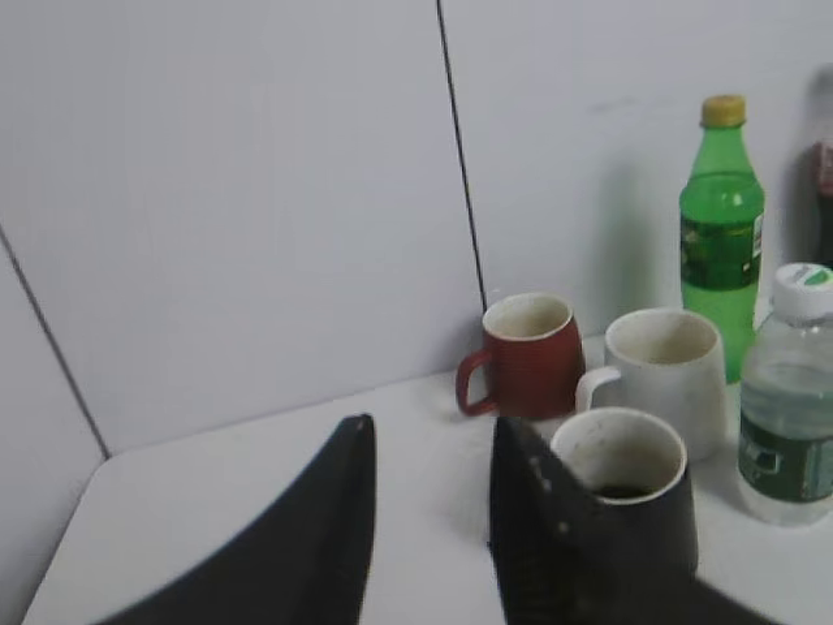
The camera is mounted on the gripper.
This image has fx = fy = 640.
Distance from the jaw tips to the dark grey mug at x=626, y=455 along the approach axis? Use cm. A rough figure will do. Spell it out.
twenty-six centimetres

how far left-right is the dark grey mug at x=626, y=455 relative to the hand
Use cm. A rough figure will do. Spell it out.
right by fourteen centimetres

